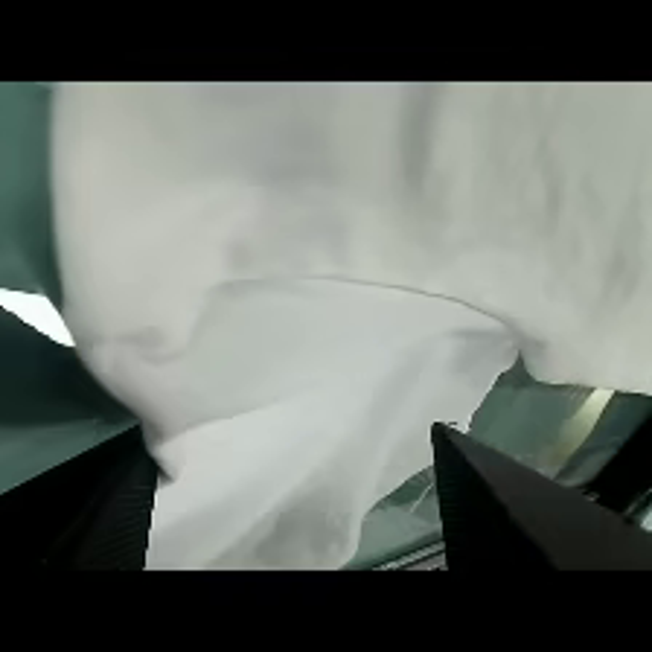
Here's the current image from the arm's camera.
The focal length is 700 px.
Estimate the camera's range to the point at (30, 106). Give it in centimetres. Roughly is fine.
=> The point at (30, 106) sits about 11 cm away.
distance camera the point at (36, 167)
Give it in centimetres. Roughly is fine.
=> 11 cm or so.
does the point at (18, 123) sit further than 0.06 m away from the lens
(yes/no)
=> Yes.
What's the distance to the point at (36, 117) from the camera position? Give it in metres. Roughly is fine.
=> It's roughly 0.11 m from the lens.
